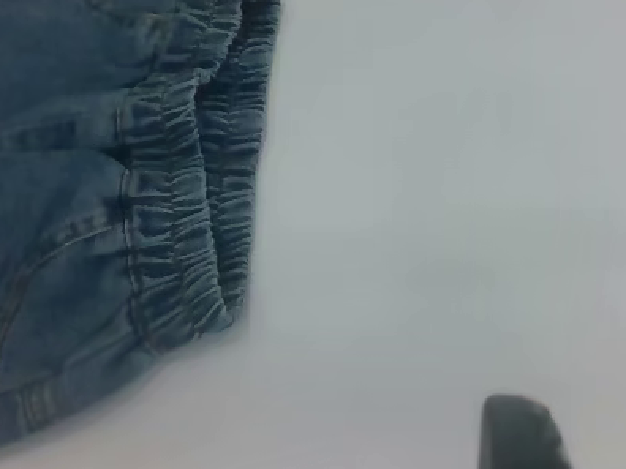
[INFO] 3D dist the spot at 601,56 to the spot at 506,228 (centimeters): 11.9
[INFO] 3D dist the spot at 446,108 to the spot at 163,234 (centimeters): 16.5
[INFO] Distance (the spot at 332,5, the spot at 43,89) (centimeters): 16.9
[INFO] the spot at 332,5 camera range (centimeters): 55.3
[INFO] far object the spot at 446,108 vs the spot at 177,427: spot at 446,108
